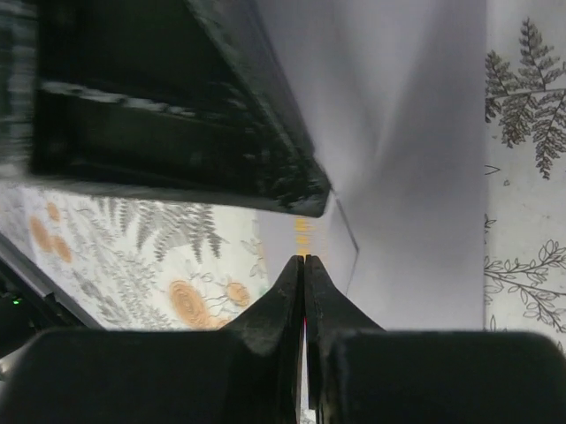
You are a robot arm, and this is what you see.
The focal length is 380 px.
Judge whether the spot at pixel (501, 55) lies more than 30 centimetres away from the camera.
Nope.
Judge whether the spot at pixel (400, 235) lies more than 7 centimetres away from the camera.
Yep.
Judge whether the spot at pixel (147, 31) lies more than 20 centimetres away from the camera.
Nope.
